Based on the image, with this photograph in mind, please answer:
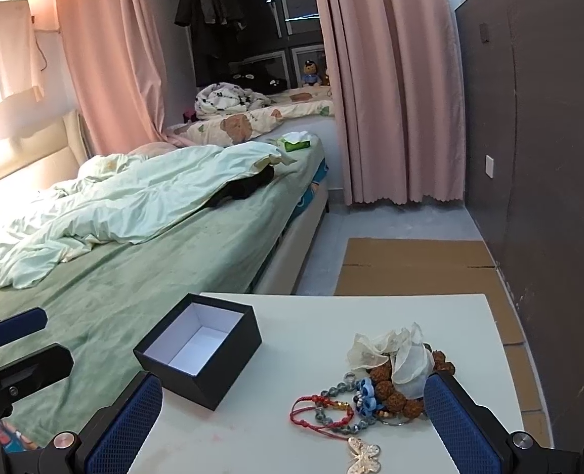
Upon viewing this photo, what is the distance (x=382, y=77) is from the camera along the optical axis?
4.625ft

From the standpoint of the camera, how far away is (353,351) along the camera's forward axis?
0.307m

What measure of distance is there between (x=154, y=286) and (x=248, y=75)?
2406mm

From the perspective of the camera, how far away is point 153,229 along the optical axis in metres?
0.794

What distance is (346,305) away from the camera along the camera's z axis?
41.4 centimetres

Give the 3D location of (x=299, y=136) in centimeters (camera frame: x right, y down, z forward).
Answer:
(3.4, -47.4, 141.3)

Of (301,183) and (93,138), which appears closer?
(301,183)

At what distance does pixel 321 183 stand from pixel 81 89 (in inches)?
79.88

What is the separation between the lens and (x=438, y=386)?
8.8 cm

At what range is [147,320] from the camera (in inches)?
17.94

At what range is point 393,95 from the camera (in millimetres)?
1429

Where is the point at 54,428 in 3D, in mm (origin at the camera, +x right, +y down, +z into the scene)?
(-318, 235, 262)

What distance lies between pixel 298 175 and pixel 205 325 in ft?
2.795

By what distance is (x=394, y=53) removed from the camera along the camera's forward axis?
1.344 m

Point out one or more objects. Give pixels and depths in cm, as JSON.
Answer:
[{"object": "white fabric flower", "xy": [394, 349], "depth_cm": 27.7}]

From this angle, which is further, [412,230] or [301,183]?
[412,230]

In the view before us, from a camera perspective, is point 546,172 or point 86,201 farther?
point 86,201

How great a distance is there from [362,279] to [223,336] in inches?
35.35
